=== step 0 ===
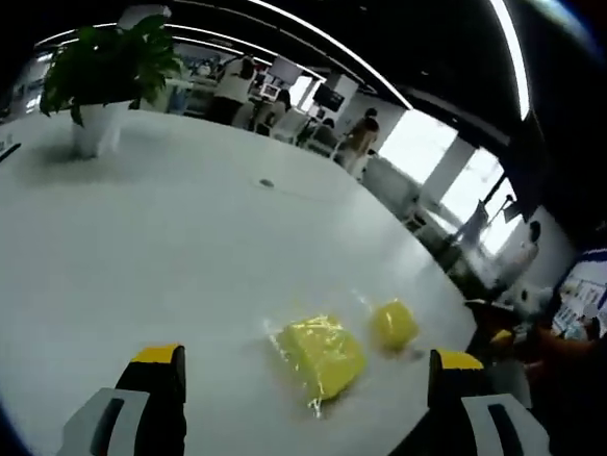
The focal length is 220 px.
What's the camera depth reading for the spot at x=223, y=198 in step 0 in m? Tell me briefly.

Around 0.41 m.

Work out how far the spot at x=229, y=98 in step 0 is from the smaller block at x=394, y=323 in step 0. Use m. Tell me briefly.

Somewhere around 2.59 m.

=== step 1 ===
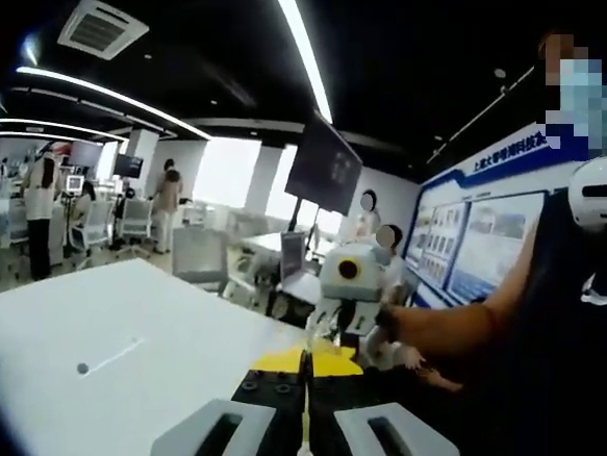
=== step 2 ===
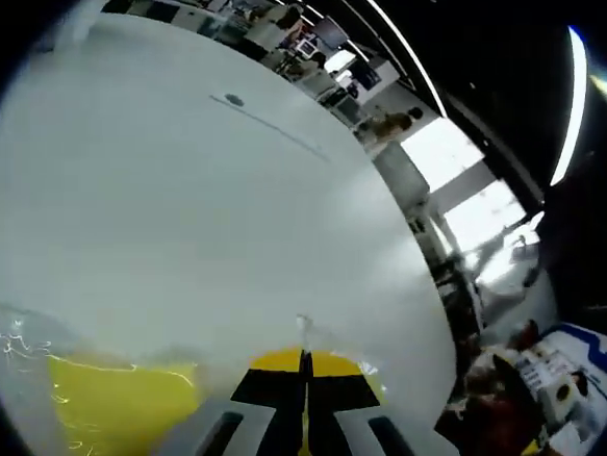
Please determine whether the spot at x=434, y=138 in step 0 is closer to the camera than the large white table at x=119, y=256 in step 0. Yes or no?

no

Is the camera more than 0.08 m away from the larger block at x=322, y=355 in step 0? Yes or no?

yes

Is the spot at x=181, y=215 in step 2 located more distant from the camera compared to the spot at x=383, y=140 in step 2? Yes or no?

no

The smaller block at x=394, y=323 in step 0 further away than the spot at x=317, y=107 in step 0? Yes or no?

no

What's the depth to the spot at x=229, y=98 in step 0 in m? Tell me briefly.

Depth: 2.07 m.

